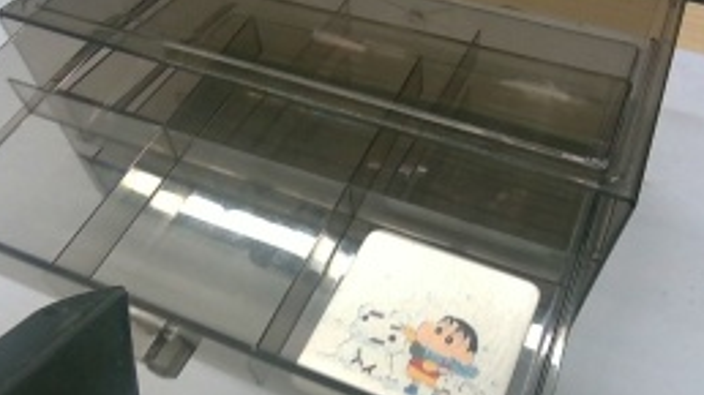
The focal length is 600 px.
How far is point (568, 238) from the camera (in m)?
0.18
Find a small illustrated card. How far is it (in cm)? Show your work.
Pixel: (418, 336)
Opposite edges: (337, 293), (514, 363)
Apparent size = sqrt((514 - 337)^2 + (363 - 293)^2) = 190 px
Real size: about 5.5 cm
Distance = focal length * real size / apparent size = 600 * 5.5 / 190 = 17.4 cm
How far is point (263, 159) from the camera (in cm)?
20.0
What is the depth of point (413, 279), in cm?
18.0
